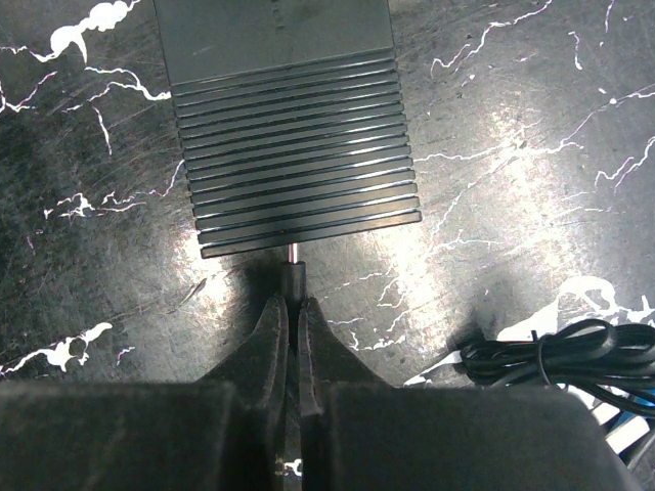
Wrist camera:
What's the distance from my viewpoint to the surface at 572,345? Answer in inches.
5.2 inches.
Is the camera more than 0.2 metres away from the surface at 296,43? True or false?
False
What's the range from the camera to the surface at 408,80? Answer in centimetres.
The depth is 15.4 centimetres.
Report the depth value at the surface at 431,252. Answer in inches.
Somewhere near 6.3 inches.
